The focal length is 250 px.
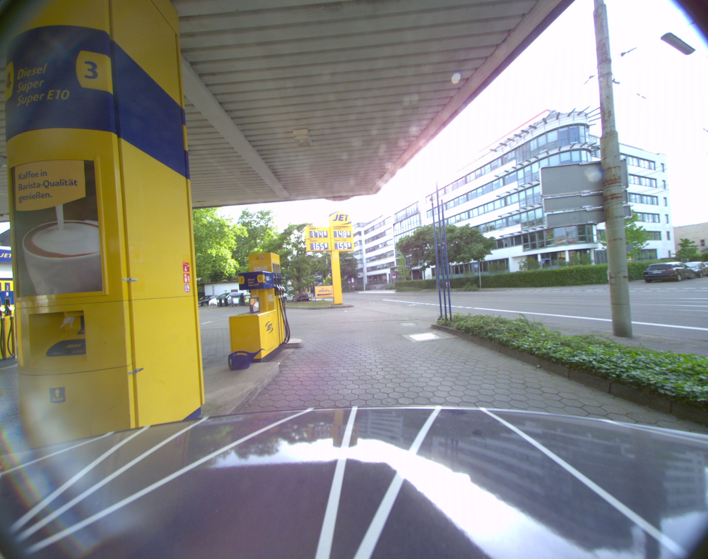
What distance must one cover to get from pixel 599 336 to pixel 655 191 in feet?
202

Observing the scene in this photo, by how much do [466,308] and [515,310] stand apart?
261cm

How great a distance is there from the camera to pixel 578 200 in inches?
245

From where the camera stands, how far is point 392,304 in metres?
21.1

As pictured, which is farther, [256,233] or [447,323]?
[256,233]

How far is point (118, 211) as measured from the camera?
198 cm

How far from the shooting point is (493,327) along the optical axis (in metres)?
6.33

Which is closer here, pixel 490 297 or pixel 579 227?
pixel 579 227

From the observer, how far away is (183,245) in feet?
8.70

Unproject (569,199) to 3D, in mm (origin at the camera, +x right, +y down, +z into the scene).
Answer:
(5418, -2093, 6281)

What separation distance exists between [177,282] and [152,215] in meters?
0.67

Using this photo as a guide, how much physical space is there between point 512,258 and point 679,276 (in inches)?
671

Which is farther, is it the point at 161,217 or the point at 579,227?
the point at 579,227

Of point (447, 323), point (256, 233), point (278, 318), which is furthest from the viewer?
point (256, 233)

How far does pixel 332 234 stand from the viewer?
20819mm

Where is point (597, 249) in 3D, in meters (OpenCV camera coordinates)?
(35.08, -4.79, 36.04)

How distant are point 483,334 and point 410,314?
7881mm

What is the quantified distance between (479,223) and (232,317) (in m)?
40.2

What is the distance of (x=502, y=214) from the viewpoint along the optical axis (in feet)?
124

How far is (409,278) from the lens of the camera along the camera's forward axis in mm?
55748

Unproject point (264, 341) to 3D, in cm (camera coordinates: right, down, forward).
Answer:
(-179, 116, 490)

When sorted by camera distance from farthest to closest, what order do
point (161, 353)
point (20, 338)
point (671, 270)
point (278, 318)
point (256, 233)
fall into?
point (256, 233)
point (671, 270)
point (278, 318)
point (161, 353)
point (20, 338)

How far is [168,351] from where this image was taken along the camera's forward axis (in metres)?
2.38
